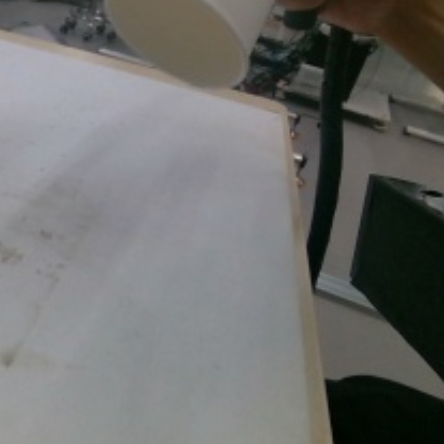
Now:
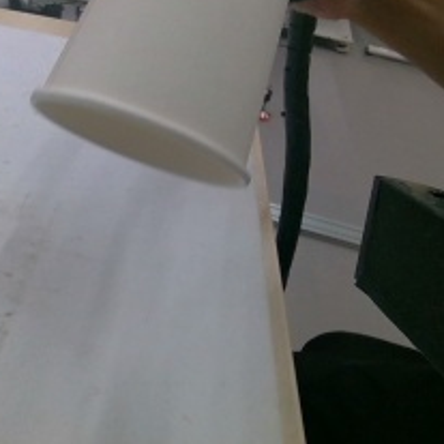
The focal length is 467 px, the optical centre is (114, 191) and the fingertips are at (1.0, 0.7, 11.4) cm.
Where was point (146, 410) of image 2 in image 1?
[179, 353]
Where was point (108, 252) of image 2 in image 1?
[148, 226]
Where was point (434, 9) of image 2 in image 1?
out of view
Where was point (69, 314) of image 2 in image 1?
[113, 272]
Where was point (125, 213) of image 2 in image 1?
[166, 203]
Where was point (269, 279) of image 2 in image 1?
[297, 261]
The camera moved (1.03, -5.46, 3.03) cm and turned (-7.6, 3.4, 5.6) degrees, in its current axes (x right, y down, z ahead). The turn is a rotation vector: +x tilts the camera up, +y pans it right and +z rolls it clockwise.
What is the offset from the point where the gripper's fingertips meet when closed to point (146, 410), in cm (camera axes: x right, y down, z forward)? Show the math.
Same point in image 1: (179, 353)
Lens distortion: small
Without the rotation = (179, 353) rotated by (7.6, -3.4, -5.6) degrees = (161, 280)
Parallax in y = 280 - 410 = -130 px
Pixels from centre = 280 - 191 = 89 px
Depth = (focal length * move down - pixels from centre * move ahead) / parallax = (467 * (-5.46) - 89 * 3.03) / (-130) = (-2549.82 - 269.67) / (-130) = -2819.49 / (-130) = 21.7 cm
Right of the camera = (x - centre x) * depth / focal length = (146 - 114) * 21.7 / 467 = 1.5 cm
Down from the camera = (y - centre y) * depth / focal length = (410 - 191) * 21.7 / 467 = 10.2 cm
From the fingertips = (right, down, depth) - fingertips = (1.5, 10.2, 21.7) - (1.0, 0.7, 11.4) = (0.5, 9.5, 10.3) cm
Between the fingers? no
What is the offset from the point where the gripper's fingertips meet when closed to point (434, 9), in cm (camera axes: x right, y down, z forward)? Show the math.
Same point in image 1: out of view, so can't triangulate
Depth by eye: about 27.5 cm
Right of the camera: about 19.1 cm
Down from the camera: about -10.8 cm
From the fingertips = (right, down, depth) - fingertips = (19.1, -10.8, 27.5) - (1.0, 0.7, 11.4) = (18.1, -11.5, 16.1) cm
Between the fingers? no
